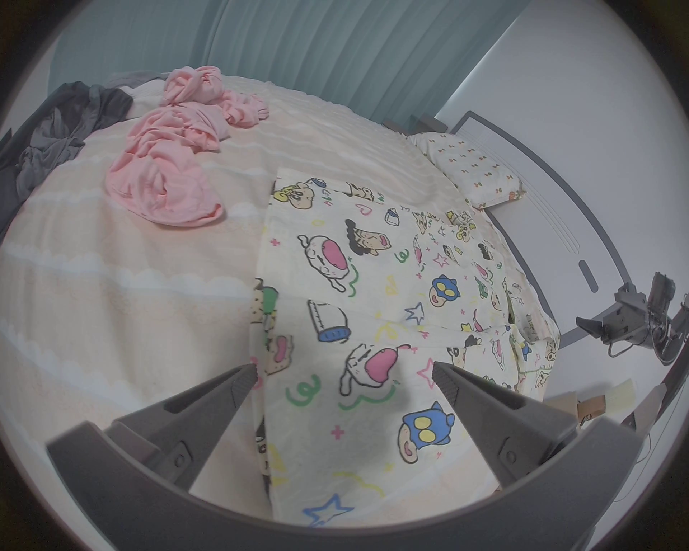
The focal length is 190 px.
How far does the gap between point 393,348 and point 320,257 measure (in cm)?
9.1

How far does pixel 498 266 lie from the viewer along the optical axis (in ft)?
1.171

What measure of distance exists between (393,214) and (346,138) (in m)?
0.333

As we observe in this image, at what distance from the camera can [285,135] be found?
0.948 feet

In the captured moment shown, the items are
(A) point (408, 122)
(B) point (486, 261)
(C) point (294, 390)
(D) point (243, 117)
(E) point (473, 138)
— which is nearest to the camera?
(C) point (294, 390)

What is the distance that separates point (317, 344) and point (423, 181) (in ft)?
1.862

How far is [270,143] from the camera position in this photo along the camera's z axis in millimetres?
248

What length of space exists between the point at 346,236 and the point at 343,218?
27 millimetres

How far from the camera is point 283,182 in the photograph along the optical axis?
0.188 metres

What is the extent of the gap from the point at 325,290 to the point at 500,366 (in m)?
0.256

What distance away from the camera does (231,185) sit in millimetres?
164

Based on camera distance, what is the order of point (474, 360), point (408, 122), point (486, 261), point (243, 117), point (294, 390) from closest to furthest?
point (294, 390) < point (474, 360) < point (243, 117) < point (486, 261) < point (408, 122)

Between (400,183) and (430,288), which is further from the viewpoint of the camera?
(400,183)

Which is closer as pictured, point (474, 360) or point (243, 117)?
point (474, 360)

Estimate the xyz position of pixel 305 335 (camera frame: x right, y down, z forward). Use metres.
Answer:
(-0.023, 0.036, 0.107)

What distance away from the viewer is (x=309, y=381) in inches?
3.75

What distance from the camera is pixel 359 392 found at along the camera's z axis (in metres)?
0.101

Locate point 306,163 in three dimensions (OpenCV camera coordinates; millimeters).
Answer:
(-55, -167, 249)

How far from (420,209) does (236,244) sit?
0.321 metres

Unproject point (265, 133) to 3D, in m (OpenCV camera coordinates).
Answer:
(-0.138, -0.251, 0.263)

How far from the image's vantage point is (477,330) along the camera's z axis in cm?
21.0

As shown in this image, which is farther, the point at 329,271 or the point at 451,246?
the point at 451,246

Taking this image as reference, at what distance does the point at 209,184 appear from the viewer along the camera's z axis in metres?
0.146
